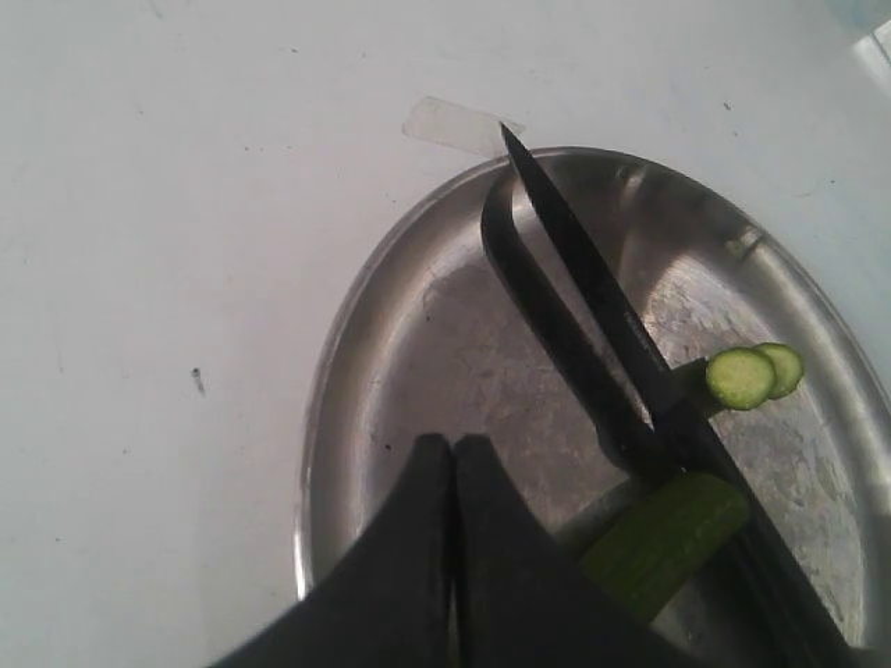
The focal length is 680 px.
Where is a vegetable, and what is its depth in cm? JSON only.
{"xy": [741, 375], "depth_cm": 25.3}
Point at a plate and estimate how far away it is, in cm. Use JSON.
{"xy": [432, 351], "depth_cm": 21.7}
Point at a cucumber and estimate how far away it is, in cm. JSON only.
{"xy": [673, 532], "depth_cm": 20.4}
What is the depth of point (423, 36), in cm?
26.2
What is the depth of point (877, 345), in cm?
32.6
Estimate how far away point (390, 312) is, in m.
0.209
